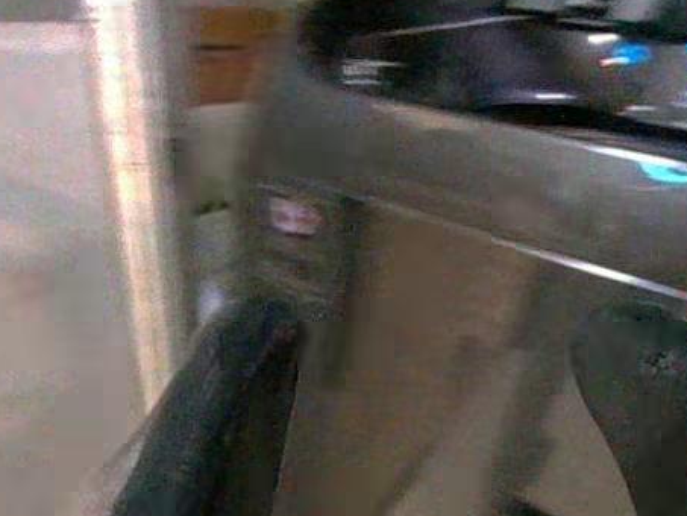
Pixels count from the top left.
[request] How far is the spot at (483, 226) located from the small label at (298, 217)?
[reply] 9.9 cm.
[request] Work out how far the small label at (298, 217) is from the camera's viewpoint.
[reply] 31.9 cm.
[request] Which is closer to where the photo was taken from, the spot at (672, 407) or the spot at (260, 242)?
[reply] The spot at (672, 407).
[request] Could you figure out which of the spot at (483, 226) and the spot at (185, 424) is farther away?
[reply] The spot at (483, 226).
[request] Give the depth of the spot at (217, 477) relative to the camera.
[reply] 6.1 cm.
